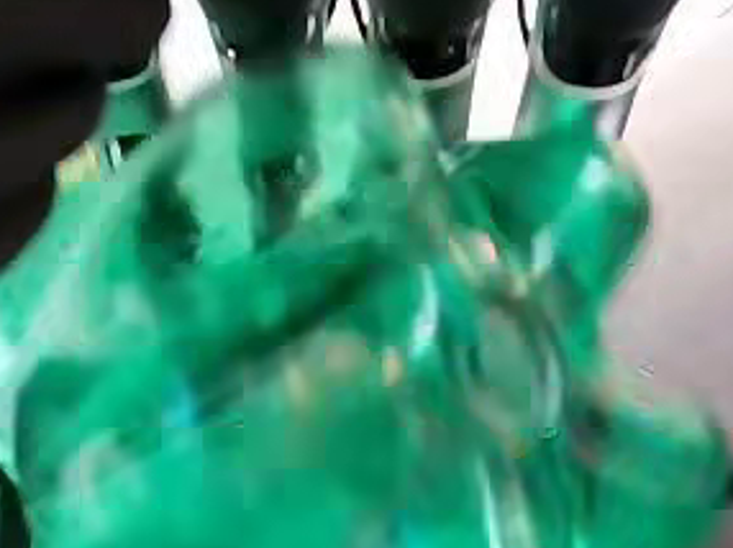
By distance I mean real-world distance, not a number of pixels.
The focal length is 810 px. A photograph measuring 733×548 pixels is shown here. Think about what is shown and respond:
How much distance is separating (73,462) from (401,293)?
0.142ft

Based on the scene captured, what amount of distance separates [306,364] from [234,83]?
45 mm

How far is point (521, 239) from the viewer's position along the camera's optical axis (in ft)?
0.36

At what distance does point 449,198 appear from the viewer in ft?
0.33

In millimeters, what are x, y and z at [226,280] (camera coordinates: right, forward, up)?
(-16, 95, -1)

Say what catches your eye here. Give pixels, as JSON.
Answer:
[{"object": "green bottle", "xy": [326, 416]}]

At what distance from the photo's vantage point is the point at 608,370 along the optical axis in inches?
4.15

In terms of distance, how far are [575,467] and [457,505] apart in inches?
0.68

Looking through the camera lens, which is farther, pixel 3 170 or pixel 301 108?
pixel 301 108

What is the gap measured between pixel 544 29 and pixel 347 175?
0.111 feet

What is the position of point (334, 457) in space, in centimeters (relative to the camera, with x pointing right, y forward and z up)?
(-0.3, 8.6, -2.0)

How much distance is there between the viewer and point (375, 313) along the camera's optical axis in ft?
0.30

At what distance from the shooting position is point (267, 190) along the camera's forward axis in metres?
0.10

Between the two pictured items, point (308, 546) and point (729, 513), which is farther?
point (729, 513)

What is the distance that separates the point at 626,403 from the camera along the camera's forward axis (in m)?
0.10

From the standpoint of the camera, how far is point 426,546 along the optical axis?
0.09 m

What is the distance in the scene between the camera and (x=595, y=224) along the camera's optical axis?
0.12m

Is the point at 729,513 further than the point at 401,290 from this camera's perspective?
Yes
